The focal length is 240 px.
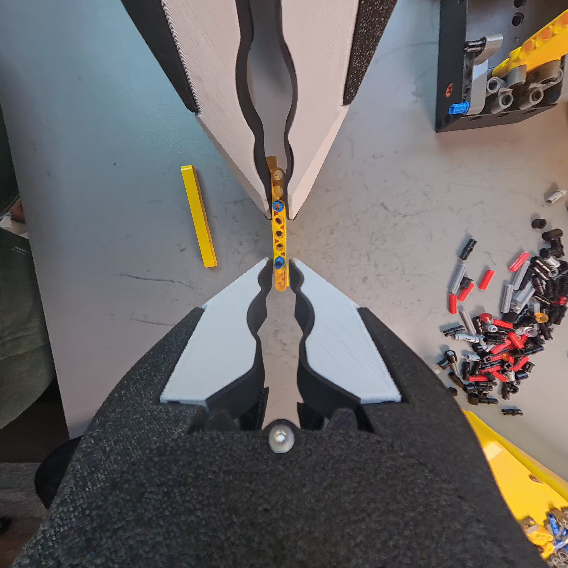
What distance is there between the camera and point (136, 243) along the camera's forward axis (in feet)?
0.594

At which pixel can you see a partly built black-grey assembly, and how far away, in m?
(504, 77), 0.131 m

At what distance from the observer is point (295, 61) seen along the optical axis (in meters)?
0.085

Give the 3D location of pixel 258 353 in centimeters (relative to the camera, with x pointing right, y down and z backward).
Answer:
(-0.8, 2.2, -7.6)

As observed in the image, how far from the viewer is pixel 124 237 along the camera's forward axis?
0.180 metres

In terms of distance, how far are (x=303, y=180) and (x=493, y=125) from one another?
152 millimetres

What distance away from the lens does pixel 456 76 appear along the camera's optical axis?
0.459 feet

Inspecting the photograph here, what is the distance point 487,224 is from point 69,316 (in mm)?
337

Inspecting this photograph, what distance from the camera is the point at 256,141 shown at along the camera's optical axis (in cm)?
10.9

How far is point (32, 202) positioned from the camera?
172mm

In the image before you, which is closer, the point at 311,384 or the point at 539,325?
the point at 311,384

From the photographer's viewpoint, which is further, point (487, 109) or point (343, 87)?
point (487, 109)

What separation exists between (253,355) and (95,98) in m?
0.202

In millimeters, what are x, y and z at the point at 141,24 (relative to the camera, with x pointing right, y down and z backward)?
(-48, -87, -80)

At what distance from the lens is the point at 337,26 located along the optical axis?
0.256ft

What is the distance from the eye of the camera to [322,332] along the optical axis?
84 mm

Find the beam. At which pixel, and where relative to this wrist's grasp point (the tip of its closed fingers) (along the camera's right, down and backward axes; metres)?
[279, 233], offset (-0.003, -0.016, 0.009)

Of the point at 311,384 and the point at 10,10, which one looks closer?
the point at 311,384

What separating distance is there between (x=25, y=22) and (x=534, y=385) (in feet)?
1.533
